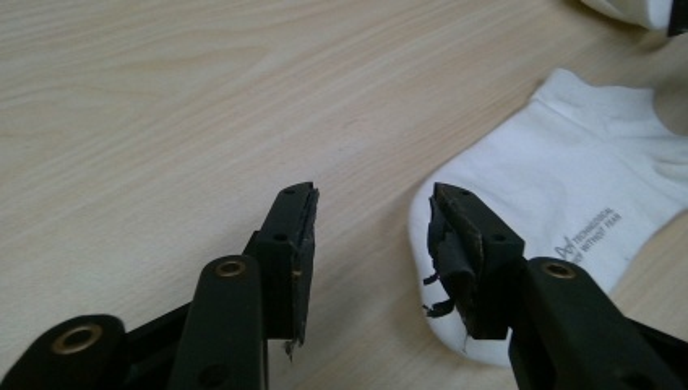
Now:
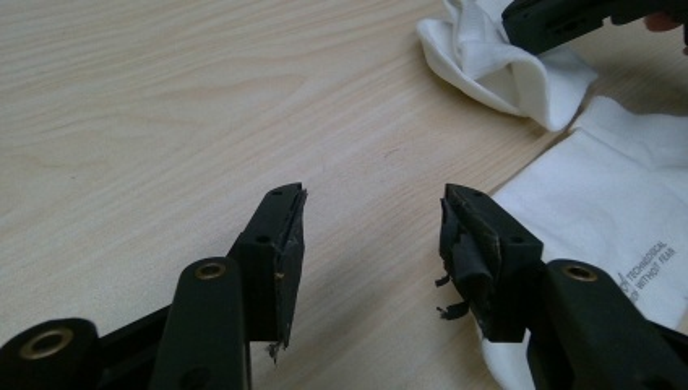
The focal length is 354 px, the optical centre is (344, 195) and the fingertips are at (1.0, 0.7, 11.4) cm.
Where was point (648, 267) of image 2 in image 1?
[594, 231]
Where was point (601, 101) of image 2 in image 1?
[559, 74]
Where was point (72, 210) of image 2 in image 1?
[25, 178]
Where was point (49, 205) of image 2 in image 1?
[3, 174]
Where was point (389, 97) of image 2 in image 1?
[351, 70]
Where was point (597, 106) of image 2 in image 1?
[556, 79]
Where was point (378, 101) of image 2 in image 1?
[340, 74]
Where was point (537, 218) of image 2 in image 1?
[488, 185]
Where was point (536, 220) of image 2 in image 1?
[486, 186]
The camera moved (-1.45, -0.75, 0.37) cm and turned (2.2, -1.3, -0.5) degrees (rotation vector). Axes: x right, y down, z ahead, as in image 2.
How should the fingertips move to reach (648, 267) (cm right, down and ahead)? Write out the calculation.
Match in image 1: (594, 231)
Lens distortion: small
Corrected for the turn = (594, 231) rotated by (-2.2, 1.3, 0.5) degrees = (607, 248)
Parallax in x = 607 - 648 = -41 px
Pixels from centre = 607 - 344 = 263 px
Depth = (focal length × move right - pixels from centre × move ahead) / parallax = (354 × (-1.45) - 263 × 0.37) / (-41) = (-513.3 - 97.31) / (-41) = -610.61 / (-41) = 14.9 cm
Right of the camera ≈ 13.0 cm
Down from the camera ≈ 3.1 cm
From the fingertips = (right, down, depth) - fingertips = (13.0, 3.1, 14.9) - (1.0, 0.7, 11.4) = (12.0, 2.4, 3.5) cm
Would the fingertips close on that exact spot? no
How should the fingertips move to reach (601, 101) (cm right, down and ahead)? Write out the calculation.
Match in image 1: (559, 74)
Lens distortion: small
Corrected for the turn = (559, 74) rotated by (-2.2, 1.3, 0.5) degrees = (568, 89)
Parallax in x = 568 - 601 = -33 px
Pixels from centre = 568 - 344 = 224 px
Depth = (focal length × move right - pixels from centre × move ahead) / parallax = (354 × (-1.45) - 224 × 0.37) / (-33) = (-513.3 - 82.88) / (-33) = -596.18 / (-33) = 18.1 cm
Right of the camera ≈ 13.3 cm
Down from the camera ≈ -4.9 cm
From the fingertips = (right, down, depth) - fingertips = (13.3, -4.9, 18.1) - (1.0, 0.7, 11.4) = (12.3, -5.6, 6.7) cm
Would the fingertips close on that exact spot? no
